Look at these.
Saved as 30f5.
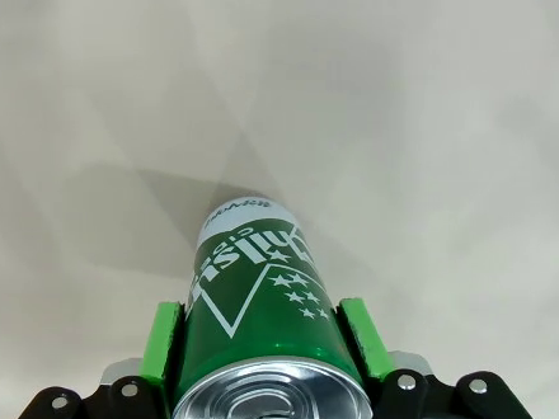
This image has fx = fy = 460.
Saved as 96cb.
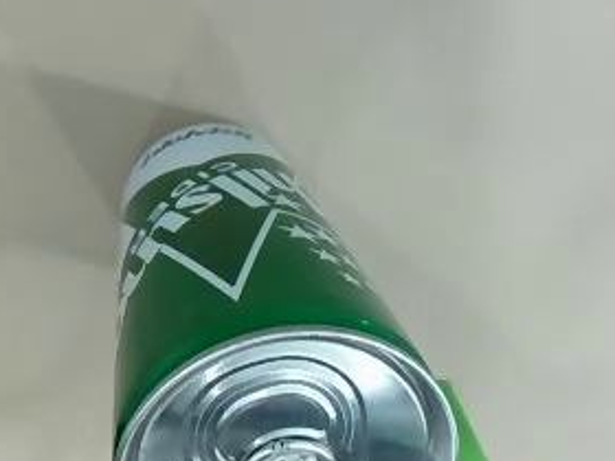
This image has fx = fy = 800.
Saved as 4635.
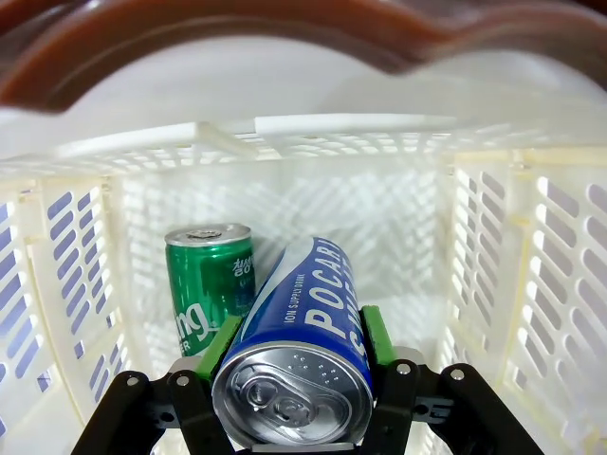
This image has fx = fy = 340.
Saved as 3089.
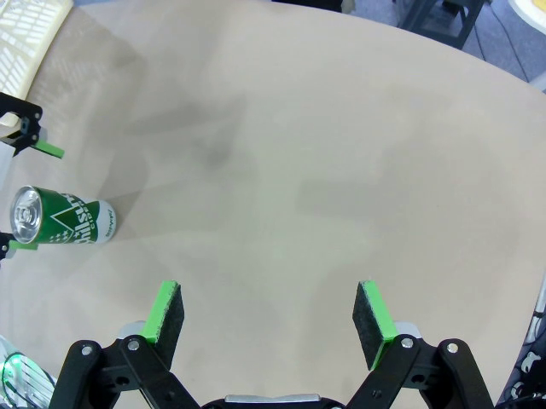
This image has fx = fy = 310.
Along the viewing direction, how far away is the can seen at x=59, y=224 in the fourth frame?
9.1 inches.
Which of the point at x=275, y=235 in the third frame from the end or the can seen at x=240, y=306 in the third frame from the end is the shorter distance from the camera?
The can seen at x=240, y=306 in the third frame from the end.
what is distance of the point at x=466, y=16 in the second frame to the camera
9.2 inches.
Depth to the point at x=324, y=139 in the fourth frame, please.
12.6 inches.
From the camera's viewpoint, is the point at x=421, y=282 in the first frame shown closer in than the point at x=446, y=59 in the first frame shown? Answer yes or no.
No.
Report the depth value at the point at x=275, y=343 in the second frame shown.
4.2 inches.
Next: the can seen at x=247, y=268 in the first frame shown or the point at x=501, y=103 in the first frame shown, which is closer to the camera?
The can seen at x=247, y=268 in the first frame shown.
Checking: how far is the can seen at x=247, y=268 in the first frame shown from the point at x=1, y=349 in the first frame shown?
7.5 inches.
